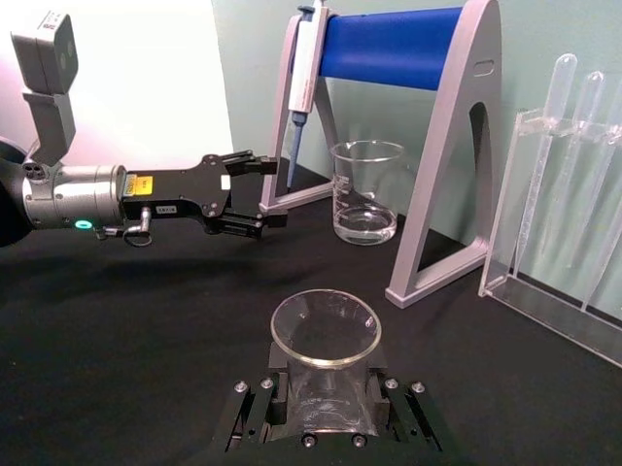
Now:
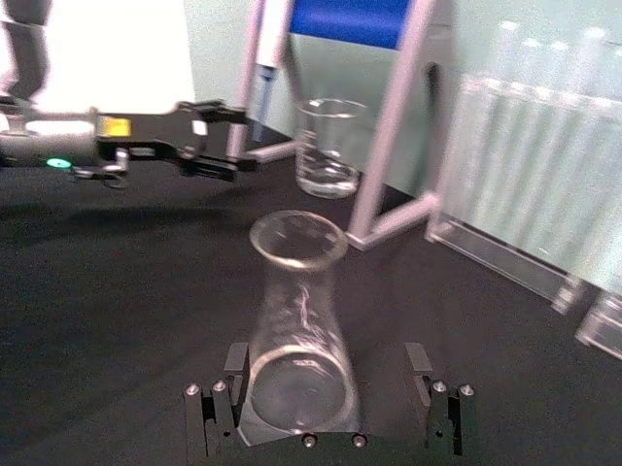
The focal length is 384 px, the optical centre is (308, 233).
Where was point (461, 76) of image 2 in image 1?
[511, 113]
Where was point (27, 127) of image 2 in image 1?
[52, 191]
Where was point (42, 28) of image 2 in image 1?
[66, 96]
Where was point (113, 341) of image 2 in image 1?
[129, 419]
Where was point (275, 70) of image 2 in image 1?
[306, 115]
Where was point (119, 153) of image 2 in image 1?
[142, 213]
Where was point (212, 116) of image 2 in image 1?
[240, 166]
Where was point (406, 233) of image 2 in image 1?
[454, 286]
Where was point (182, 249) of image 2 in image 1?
[208, 308]
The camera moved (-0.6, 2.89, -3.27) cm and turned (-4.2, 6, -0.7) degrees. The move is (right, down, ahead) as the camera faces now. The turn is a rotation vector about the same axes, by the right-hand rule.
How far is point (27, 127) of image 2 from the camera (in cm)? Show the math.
Match in image 1: (52, 191)
Lens distortion: small
Corrected for the turn = (52, 191) rotated by (4.2, -6, 0.7) degrees = (-13, 154)
Disparity in x = -13 - 27 = -40 px
Pixels from centre = -13 - 308 = -321 px
Depth = (focal length * move right - pixels from centre * move ahead) / disparity = (384 * (-0.6) - (-321) * (-3.27)) / (-40) = (-230.4 - 1049.67) / (-40) = -1280.07 / (-40) = 32.0 cm
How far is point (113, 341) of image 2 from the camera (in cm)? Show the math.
Match in image 1: (129, 419)
Lens distortion: small
Corrected for the turn = (129, 419) rotated by (4.2, -6, 0.7) degrees = (82, 392)
Disparity in y = 392 - 341 = 51 px
Pixels from centre = 392 - 233 = 159 px
Depth = (focal length * move down - pixels from centre * move ahead) / disparity = (384 * 2.89 - 159 * (-3.27)) / 51 = (1109.76 - (-519.93)) / 51 = 1629.69 / 51 = 32.0 cm
